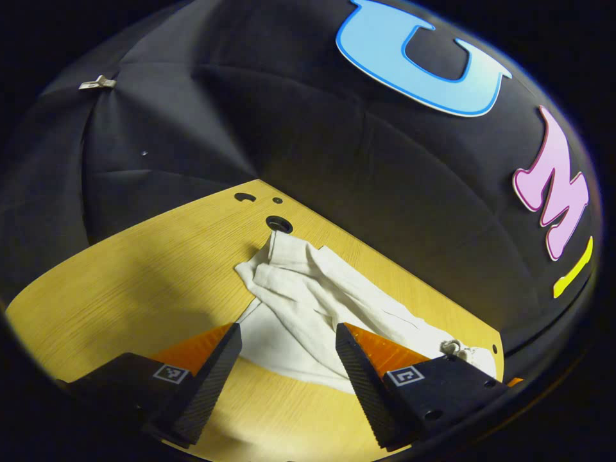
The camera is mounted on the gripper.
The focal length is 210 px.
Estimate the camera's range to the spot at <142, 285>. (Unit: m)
0.159 m

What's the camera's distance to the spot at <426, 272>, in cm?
46.2 cm

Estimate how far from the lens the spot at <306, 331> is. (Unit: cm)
21.1 cm

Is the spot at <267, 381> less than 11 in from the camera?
Yep

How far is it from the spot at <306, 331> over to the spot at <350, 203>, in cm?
31.5 cm

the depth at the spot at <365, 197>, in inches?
16.1 in

